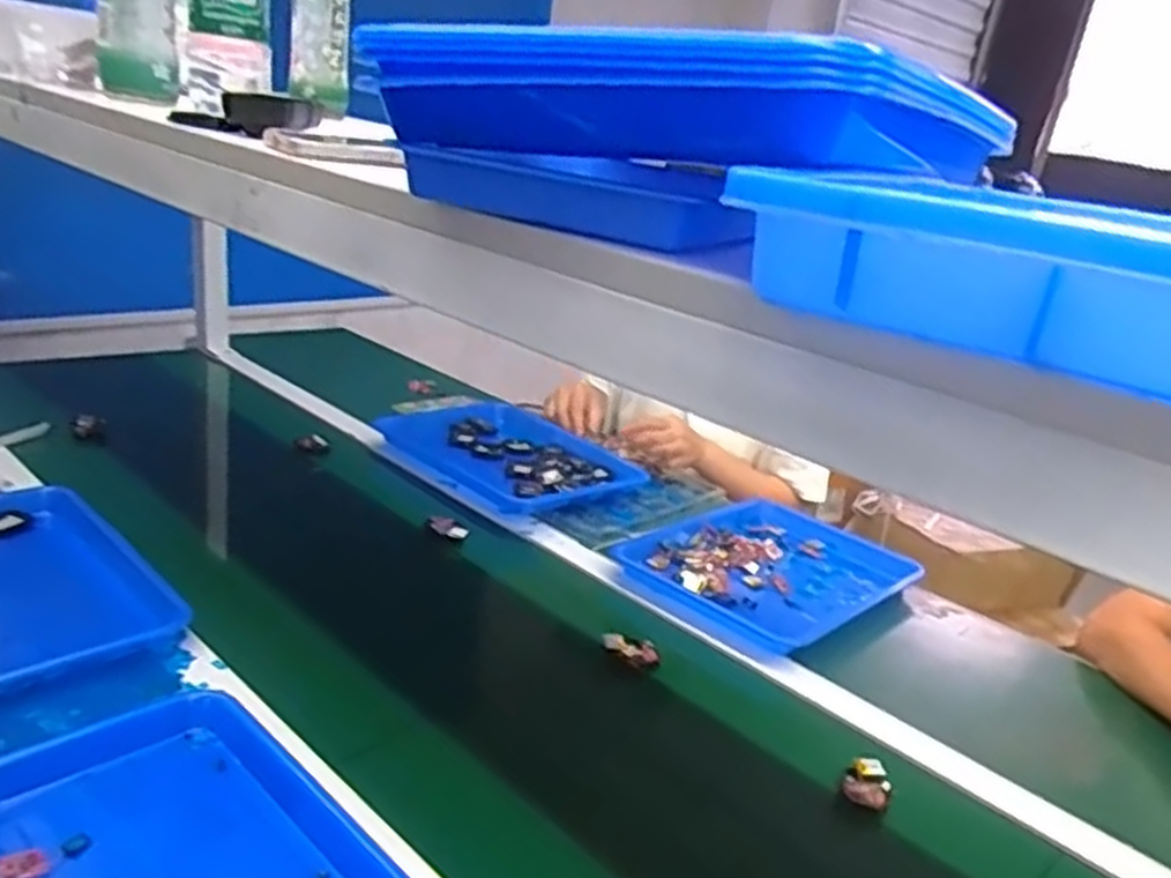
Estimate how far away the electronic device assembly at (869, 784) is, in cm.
75.7
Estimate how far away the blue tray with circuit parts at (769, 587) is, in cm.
110.6
